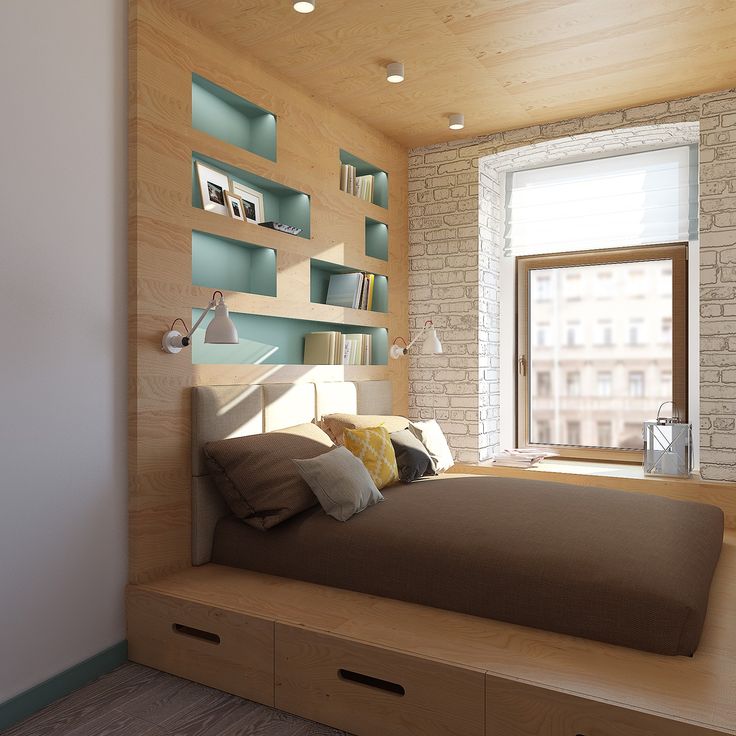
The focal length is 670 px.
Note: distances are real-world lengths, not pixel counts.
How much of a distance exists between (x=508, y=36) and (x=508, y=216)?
5.85 feet

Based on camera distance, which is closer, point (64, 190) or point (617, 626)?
point (617, 626)

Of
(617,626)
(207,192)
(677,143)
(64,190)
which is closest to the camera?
(617,626)

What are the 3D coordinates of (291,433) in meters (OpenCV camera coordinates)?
(-0.35, 0.30, 3.05)

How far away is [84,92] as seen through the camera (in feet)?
8.11

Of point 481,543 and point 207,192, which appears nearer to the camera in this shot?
point 481,543

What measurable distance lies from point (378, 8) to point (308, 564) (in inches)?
90.2

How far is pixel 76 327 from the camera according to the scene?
95.3 inches

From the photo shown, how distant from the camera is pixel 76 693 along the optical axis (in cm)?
238

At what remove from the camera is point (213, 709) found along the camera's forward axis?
7.36 ft

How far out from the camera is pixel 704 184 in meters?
3.71

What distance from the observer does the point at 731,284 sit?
3.62 m

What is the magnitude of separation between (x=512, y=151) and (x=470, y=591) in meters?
3.05

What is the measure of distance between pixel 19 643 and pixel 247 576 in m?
0.82

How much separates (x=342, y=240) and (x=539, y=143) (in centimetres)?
146

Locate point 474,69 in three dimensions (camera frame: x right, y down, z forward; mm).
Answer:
(539, -1510, 3371)

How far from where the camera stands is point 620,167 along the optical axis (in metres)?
4.34

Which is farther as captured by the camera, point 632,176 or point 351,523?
point 632,176

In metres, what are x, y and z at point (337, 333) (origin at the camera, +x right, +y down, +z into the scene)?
(-0.17, -0.20, 3.77)

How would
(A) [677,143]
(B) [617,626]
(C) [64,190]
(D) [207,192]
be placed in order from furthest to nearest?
(A) [677,143] → (D) [207,192] → (C) [64,190] → (B) [617,626]

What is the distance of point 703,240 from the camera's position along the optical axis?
3.68 metres

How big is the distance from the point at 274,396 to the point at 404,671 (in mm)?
1557

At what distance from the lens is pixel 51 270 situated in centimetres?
233
